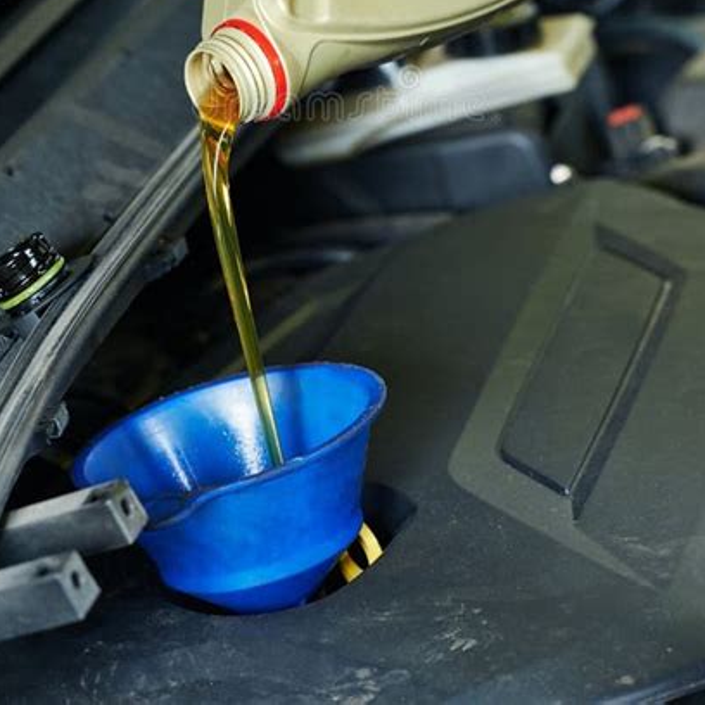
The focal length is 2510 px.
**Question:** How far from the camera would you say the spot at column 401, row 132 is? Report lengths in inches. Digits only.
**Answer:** 60.5

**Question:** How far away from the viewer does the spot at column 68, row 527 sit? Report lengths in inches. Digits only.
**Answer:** 40.3

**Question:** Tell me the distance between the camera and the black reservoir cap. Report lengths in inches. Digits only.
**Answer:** 45.6

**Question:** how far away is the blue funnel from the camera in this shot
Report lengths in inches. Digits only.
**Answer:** 41.2

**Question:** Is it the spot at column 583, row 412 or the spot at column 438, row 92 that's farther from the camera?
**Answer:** spot at column 438, row 92

